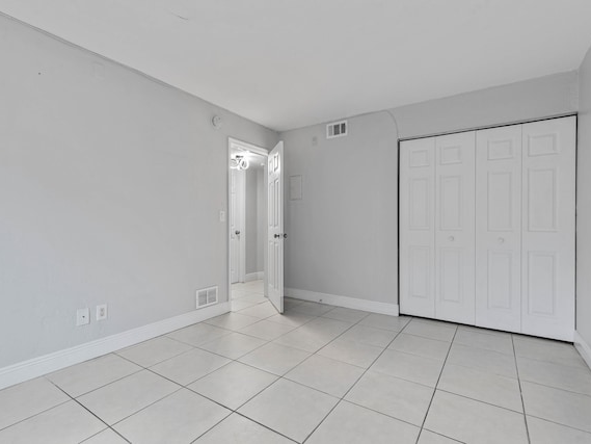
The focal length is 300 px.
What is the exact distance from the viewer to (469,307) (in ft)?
10.7

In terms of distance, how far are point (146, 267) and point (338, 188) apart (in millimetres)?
2507

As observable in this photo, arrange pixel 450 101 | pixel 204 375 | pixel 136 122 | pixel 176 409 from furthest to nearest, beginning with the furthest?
pixel 450 101 → pixel 136 122 → pixel 204 375 → pixel 176 409

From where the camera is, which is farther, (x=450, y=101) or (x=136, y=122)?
(x=450, y=101)

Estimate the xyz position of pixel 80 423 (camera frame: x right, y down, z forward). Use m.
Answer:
(-1.18, 1.11, 1.62)

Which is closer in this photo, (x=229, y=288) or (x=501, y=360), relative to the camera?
(x=501, y=360)

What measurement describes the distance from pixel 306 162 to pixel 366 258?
1.58 meters

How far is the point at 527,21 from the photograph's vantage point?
2.12 meters

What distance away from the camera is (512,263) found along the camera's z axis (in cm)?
304

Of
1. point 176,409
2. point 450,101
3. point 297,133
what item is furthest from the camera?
point 297,133

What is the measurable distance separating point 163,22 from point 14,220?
1705mm

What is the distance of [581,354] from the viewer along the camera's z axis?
256cm

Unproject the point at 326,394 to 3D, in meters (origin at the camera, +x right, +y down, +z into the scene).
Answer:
(0.20, 1.11, 1.94)

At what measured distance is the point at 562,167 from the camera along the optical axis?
2.82 meters

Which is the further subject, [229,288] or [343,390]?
[229,288]

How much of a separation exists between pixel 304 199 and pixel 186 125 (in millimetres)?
1889

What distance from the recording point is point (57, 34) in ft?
7.16

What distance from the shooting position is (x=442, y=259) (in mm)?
3393

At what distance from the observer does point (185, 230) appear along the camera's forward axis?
3.18 metres

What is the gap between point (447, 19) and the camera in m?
2.09

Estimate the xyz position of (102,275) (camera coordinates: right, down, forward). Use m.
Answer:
(-1.62, 0.44, 2.47)

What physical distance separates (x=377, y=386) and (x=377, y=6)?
8.20 ft

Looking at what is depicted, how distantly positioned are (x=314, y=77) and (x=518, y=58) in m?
1.74
